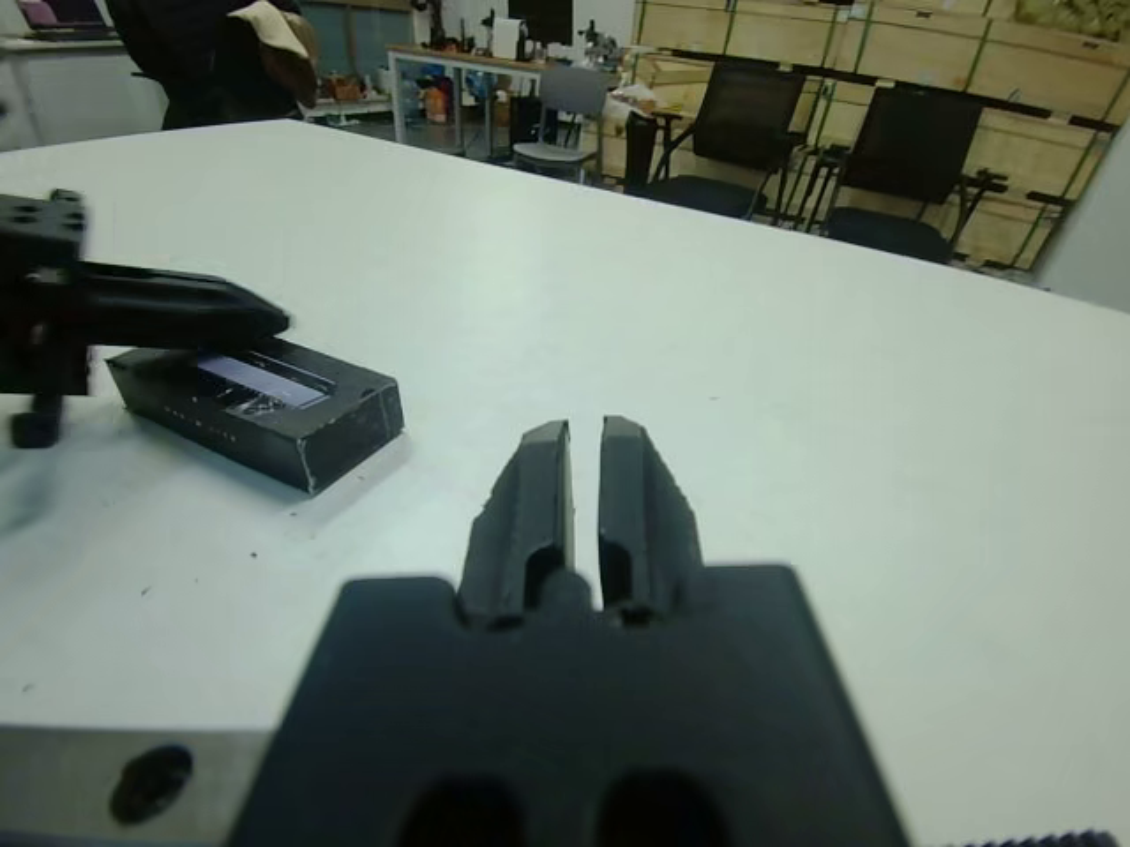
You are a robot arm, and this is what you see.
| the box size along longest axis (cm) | 12 |
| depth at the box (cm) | 20 |
